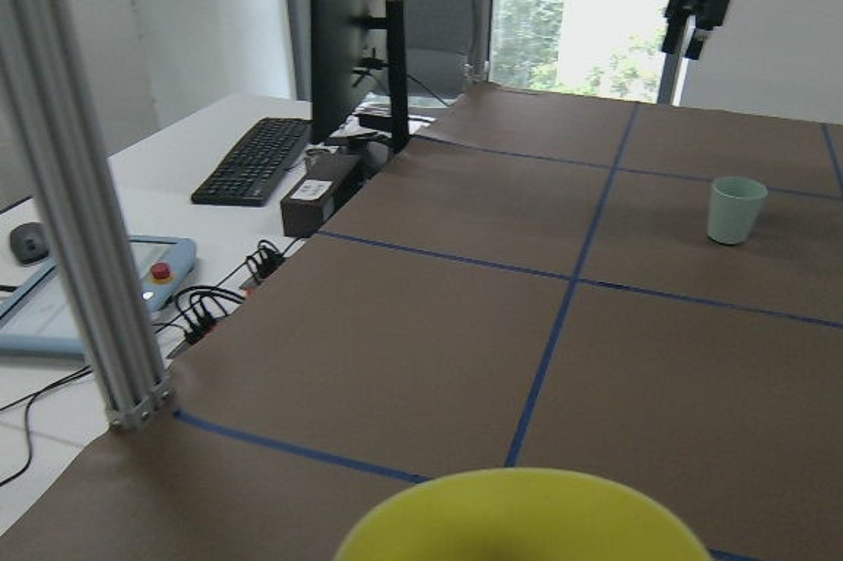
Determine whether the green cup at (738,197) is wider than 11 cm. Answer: No.
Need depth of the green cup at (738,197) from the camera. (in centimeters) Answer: 97.3 cm.
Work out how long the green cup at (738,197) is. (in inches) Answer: 4.1 in.
